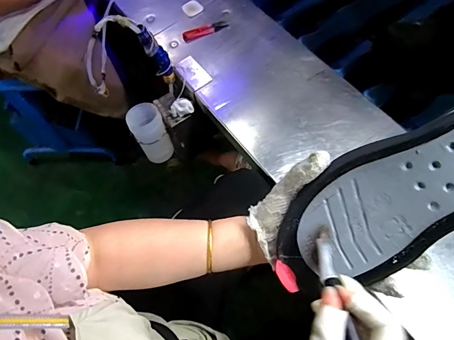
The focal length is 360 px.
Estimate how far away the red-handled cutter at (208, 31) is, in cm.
78.7
